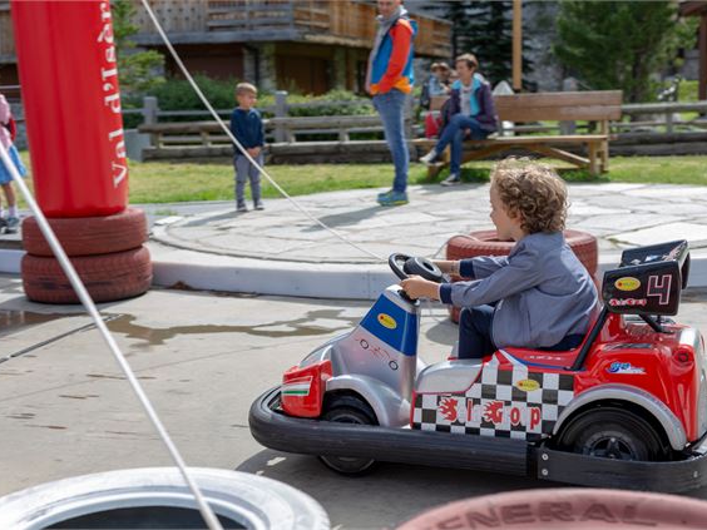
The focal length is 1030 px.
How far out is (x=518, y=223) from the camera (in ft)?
12.5

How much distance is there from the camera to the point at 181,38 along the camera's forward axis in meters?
29.4

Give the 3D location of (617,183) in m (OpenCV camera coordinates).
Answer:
(2.95, -0.91, 11.50)

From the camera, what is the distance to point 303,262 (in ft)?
24.1

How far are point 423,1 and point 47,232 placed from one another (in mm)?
36423

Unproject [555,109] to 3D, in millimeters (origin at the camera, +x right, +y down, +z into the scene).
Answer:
(2663, -2045, 13503)

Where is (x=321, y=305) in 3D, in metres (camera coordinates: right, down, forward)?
(-0.21, 0.27, 6.79)

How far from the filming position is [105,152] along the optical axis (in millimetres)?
6938

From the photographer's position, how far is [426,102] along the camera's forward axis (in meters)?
17.7

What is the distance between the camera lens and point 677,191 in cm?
1041

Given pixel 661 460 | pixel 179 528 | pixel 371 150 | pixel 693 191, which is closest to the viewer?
pixel 179 528

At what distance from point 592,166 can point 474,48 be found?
2276 cm

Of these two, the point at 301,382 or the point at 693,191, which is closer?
the point at 301,382

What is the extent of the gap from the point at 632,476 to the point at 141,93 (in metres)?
24.9

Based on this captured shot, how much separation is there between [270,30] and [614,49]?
9.81 m

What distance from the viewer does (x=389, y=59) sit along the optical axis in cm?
962

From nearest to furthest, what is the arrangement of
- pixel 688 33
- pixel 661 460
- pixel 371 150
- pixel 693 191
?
pixel 661 460, pixel 693 191, pixel 371 150, pixel 688 33

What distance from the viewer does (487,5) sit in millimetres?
34531

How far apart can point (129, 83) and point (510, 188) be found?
24474mm

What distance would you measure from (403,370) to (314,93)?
29.6m

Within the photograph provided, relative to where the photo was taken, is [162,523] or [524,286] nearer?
[162,523]

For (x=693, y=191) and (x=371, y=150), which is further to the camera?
(x=371, y=150)

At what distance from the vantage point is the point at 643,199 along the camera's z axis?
32.1ft
